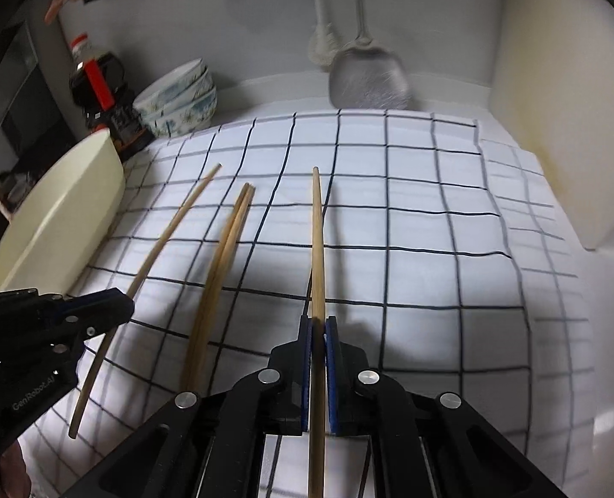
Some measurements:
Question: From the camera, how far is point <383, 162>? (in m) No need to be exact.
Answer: 0.22 metres

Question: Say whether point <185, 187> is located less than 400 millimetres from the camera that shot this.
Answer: yes

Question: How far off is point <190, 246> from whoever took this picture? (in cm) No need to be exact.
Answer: 20 centimetres

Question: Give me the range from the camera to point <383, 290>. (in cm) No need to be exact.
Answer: 15 centimetres

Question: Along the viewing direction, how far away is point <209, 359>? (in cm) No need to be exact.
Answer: 14 centimetres

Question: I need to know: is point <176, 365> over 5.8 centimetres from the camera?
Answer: yes

